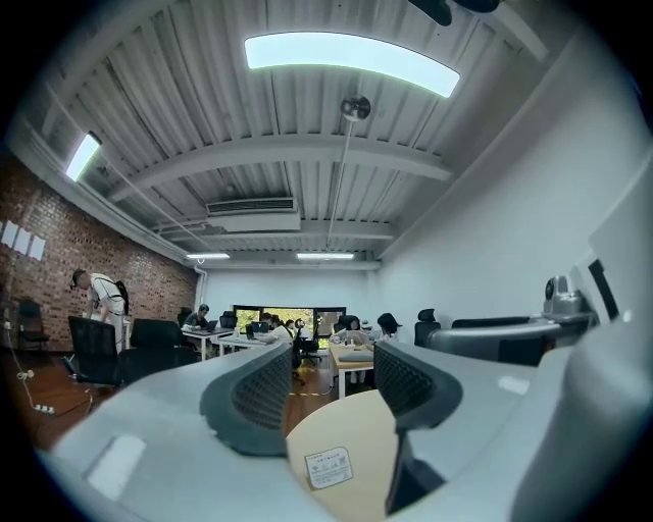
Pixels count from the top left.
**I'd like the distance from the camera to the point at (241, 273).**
Depth: 417.0 cm.

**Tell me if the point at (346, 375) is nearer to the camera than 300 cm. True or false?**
True

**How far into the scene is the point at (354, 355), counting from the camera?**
129.3 cm from the camera.

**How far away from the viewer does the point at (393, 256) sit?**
Looks like 312.3 cm.

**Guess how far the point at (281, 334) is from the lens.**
It's 213.9 cm away.

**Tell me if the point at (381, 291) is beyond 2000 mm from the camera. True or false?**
True

